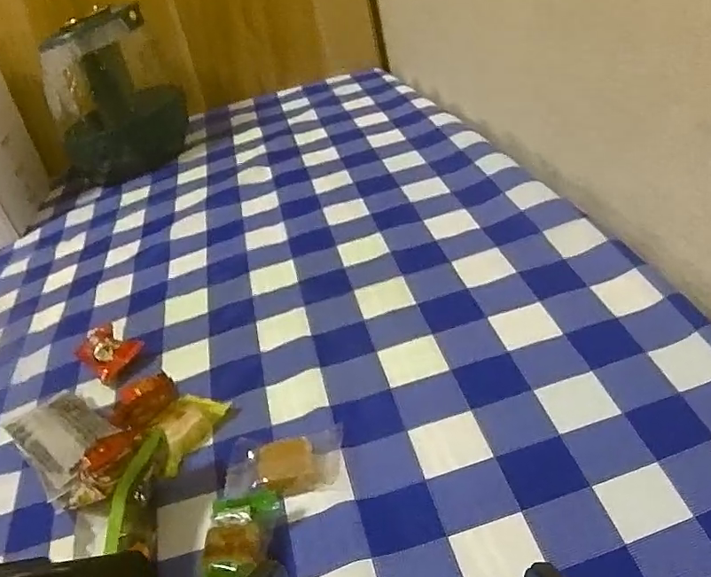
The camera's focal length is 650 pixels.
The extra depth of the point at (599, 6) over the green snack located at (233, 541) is 81 mm.
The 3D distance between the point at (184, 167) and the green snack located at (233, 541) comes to 445 mm.
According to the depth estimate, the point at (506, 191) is 411 mm from the camera.
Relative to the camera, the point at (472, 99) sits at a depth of 522 mm.
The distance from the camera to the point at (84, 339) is 390 mm.
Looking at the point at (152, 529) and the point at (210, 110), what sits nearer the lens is the point at (152, 529).
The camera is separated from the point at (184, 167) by 599 mm.
